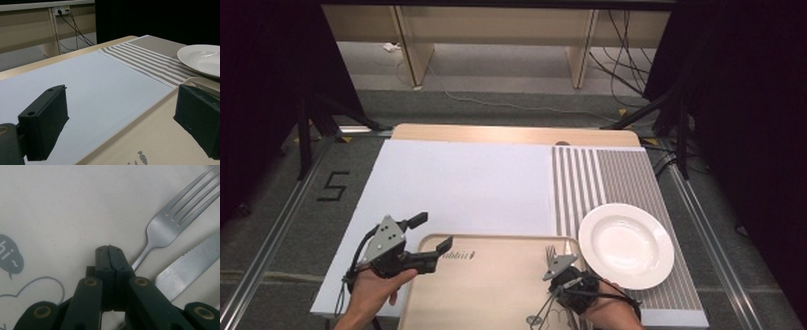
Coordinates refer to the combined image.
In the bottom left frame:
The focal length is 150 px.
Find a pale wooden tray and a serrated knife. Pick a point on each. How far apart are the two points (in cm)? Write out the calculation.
Pale wooden tray: pixel (51, 206), depth ~ 11.6 cm
Serrated knife: pixel (196, 260), depth ~ 11.6 cm
Gap across the image ~ 12.0 cm
Depth gap = 11.6 - 11.6 = 0.0 cm
Total distance = sqrt(gap across the image**2 + depth gap**2) = sqrt(12.0**2 + 0.0**2) = 12.0 cm
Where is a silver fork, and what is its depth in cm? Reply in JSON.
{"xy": [168, 219], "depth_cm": 12.1}
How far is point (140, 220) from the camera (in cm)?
12.0
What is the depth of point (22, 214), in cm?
11.4
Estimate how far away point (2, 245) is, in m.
0.111
